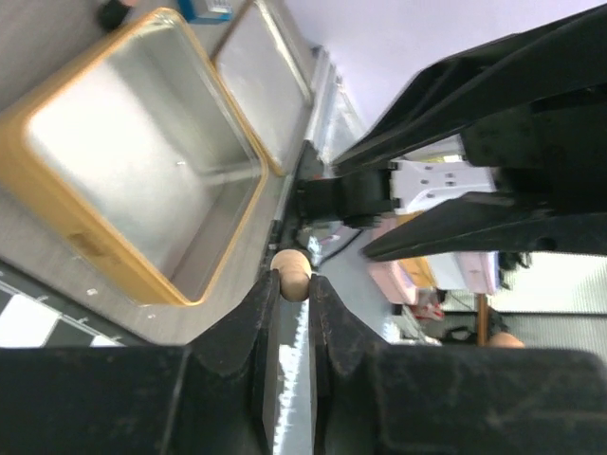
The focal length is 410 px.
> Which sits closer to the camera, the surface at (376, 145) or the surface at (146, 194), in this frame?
the surface at (376, 145)
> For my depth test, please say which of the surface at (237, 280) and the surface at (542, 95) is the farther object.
the surface at (237, 280)
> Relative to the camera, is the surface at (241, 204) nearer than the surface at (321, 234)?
yes
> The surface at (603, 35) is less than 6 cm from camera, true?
no
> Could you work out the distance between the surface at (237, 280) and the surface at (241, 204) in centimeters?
10.1 cm
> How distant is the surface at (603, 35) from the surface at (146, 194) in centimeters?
32.9 cm
